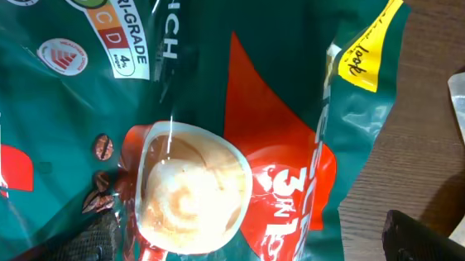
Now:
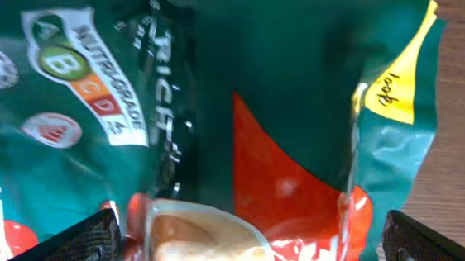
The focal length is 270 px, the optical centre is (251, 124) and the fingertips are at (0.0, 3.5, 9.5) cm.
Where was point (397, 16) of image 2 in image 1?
out of view
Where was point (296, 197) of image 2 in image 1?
[276, 129]
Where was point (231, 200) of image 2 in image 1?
[221, 128]
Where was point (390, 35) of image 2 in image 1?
[361, 4]
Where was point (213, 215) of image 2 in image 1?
[206, 137]
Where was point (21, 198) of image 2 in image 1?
[20, 125]
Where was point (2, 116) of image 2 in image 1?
[19, 37]
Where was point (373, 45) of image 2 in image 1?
[346, 9]
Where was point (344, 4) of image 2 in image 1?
out of view
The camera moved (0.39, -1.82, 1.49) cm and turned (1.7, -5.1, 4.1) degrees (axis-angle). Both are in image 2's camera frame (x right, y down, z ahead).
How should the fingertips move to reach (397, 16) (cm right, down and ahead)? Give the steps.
Same point in image 1: out of view, so can't triangulate
Depth: about 8.6 cm
Right of the camera = (x - centre x) * depth / focal length = (397 - 251) * 8.6 / 270 = 4.7 cm
Down from the camera = (y - centre y) * depth / focal length = (16 - 124) * 8.6 / 270 = -3.4 cm
From the fingertips = (right, down, depth) - fingertips = (4.7, -3.4, 8.6) - (0.0, 3.5, 9.5) = (4.7, -6.9, -0.9) cm
Between the fingers? no
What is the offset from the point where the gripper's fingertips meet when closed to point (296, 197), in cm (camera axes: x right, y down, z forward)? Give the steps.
Same point in image 1: (276, 129)
Lens distortion: small
Without the rotation = (276, 129) rotated by (-1.7, 5.1, -4.1) degrees = (301, 134)
Disparity in y = 134 - 197 = -63 px
Pixels from centre = 134 - 124 = 10 px
Depth = (focal length * move down - pixels from centre * move ahead) / disparity = (270 * (-1.82) - 10 * 1.49) / (-63) = (-491.4 - 14.9) / (-63) = -506.3 / (-63) = 8.0 cm
Right of the camera = (x - centre x) * depth / focal length = (296 - 251) * 8.0 / 270 = 1.3 cm
Down from the camera = (y - centre y) * depth / focal length = (197 - 124) * 8.0 / 270 = 2.2 cm
From the fingertips = (right, down, depth) - fingertips = (1.3, 2.2, 8.0) - (0.0, 3.5, 9.5) = (1.3, -1.3, -1.5) cm
Between the fingers? maybe
